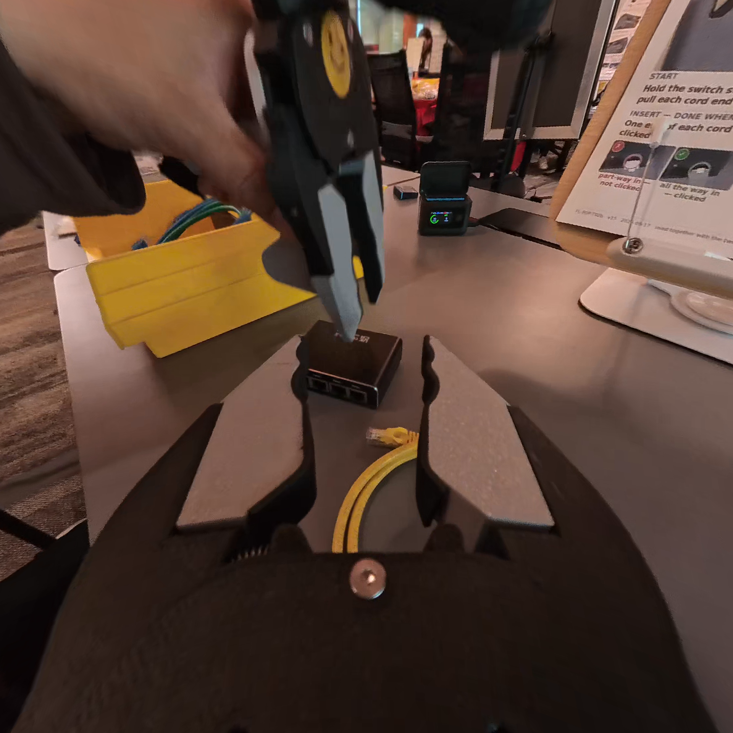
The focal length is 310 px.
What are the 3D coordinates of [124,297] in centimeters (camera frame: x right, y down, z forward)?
(-18.7, -5.3, 23.8)

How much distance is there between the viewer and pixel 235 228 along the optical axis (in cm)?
26.0

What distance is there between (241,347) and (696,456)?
1.213 feet

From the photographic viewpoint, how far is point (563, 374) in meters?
0.267

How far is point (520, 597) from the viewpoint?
0.156ft

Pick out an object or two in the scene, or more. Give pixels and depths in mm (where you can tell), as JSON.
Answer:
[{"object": "switch", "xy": [349, 363], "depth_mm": 245}, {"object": "grey table", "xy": [555, 396], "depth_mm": 249}, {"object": "yellow cord", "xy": [390, 436]}]

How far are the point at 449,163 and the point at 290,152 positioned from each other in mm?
433

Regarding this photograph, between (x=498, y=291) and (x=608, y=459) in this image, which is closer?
(x=608, y=459)

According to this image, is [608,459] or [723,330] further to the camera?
[723,330]

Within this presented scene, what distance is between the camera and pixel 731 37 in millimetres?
207

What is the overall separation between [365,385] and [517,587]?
183 millimetres

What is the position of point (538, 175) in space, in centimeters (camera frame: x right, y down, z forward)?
(202.1, -224.4, 360.5)

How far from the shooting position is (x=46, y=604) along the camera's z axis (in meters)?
0.290

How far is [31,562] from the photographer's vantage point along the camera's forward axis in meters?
0.325

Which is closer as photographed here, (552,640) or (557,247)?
(552,640)

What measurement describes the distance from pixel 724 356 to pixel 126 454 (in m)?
0.495

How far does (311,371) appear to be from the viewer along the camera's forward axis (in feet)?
0.793

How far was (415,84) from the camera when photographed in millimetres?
2556
